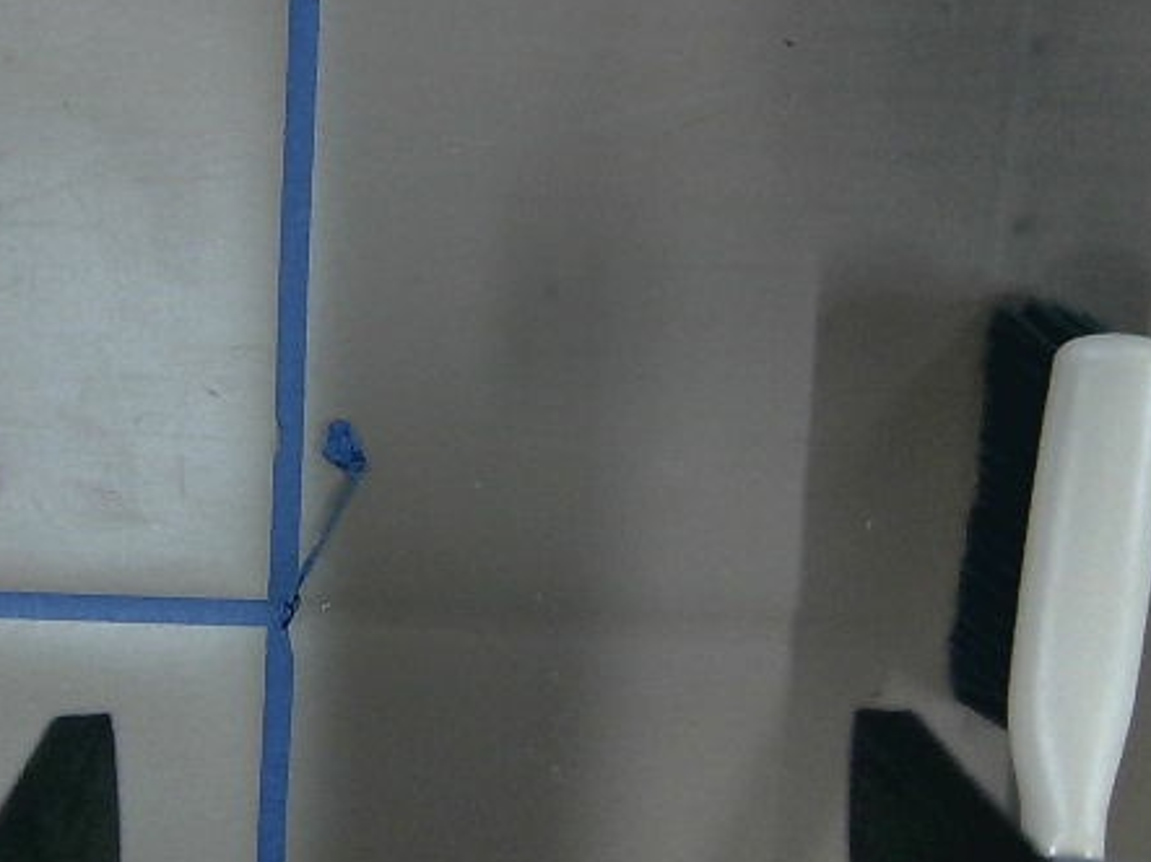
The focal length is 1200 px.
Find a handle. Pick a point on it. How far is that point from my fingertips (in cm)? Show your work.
Where the fingertips would meet: at (491, 737), depth ≈ 16.0 cm
Handle: at (1110, 406), depth ≈ 35.8 cm
Forward = object depth − fingertip depth = 35.8 − 16.0 = 19.8 cm
Right of the fingertips ≈ 19.9 cm
Down from the fingertips ≈ -2.7 cm
Distance = √(forward² + right² + down²) = √(19.8² + 19.9² + (-2.7)²) = 28.2 cm
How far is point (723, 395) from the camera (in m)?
0.414
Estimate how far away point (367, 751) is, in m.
0.429
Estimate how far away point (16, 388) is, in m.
0.411
